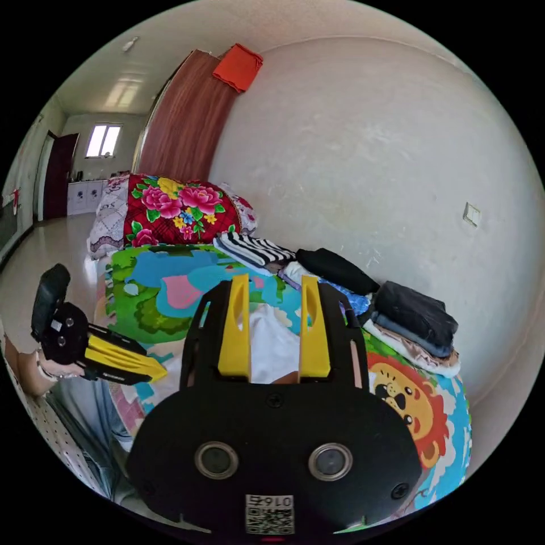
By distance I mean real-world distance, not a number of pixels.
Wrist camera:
From the spot at pixel (233, 347) to the spot at pixel (238, 340) it is 0.4 centimetres.
From the lens, the spot at pixel (159, 152) is about 87.9 centimetres away.
As the crow flies, the spot at pixel (331, 162) to the spot at pixel (337, 230) is 43.8 centimetres.
The spot at pixel (331, 162) appears at a camera distance of 80.5 centimetres.
From the viewpoint, the spot at pixel (167, 269) is farther than the spot at pixel (233, 347) by approximately 44.3 centimetres.
The distance from the spot at pixel (159, 152) to the spot at pixel (342, 248) is 162.8 centimetres.
Seen from the camera, the spot at pixel (238, 340) lies at a depth of 7.0 centimetres.
The estimated depth of the spot at pixel (342, 248) from the camera is 89.9 centimetres.
